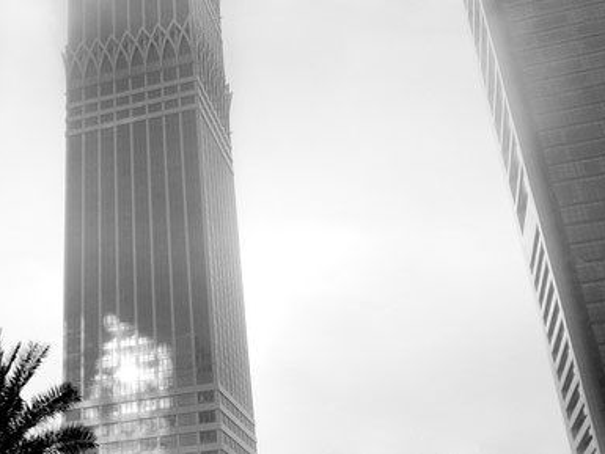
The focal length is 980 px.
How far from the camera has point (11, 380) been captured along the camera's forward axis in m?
33.6

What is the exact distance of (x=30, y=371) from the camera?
34390 mm

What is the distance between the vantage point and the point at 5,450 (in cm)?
3249

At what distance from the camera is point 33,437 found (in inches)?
1324
